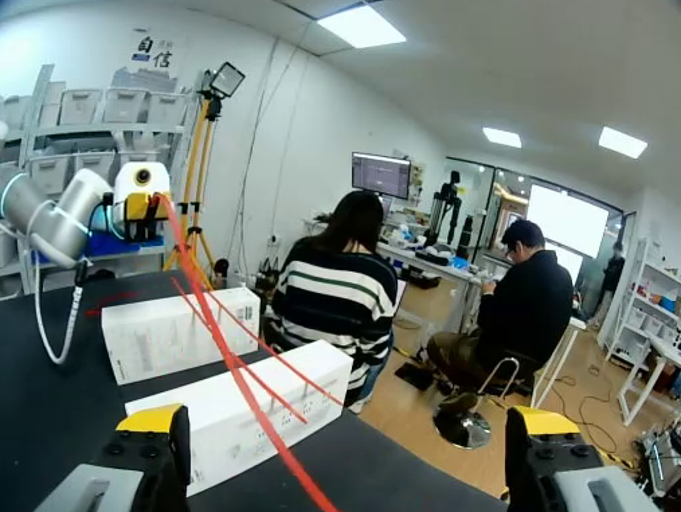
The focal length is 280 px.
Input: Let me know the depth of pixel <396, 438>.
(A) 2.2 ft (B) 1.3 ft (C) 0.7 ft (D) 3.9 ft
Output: D
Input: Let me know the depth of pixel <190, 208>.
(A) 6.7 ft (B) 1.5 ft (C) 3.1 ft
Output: A
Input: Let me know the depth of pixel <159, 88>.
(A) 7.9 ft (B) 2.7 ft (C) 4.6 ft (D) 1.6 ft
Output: C
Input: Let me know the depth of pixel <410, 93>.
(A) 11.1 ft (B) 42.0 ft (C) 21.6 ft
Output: A
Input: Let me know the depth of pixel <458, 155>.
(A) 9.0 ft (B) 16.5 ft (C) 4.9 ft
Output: B
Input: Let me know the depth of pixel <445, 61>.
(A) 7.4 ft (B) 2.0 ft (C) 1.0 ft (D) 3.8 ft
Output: A
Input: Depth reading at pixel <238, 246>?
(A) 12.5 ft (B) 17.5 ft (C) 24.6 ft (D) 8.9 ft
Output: D
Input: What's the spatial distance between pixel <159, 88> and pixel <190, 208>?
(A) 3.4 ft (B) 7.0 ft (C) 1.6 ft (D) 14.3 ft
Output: A
